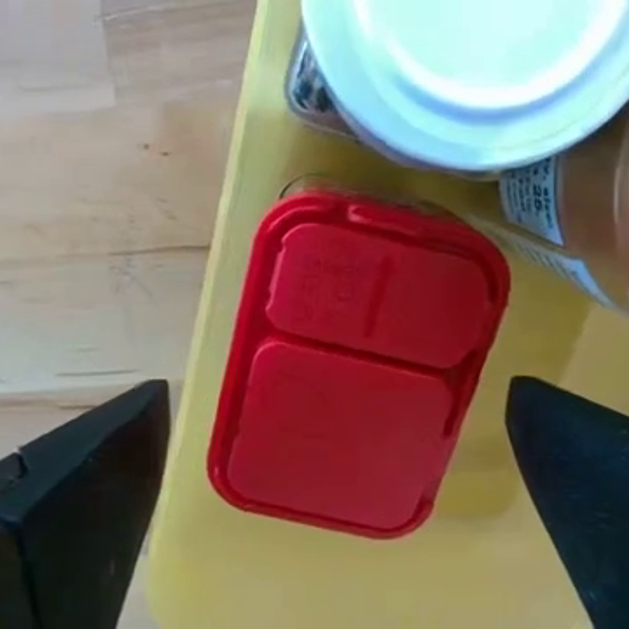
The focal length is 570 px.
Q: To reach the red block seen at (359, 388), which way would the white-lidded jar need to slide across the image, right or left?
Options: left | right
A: left
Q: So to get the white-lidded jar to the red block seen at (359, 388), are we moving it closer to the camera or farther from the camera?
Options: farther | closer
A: farther
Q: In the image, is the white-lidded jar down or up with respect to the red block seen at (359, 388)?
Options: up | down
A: up
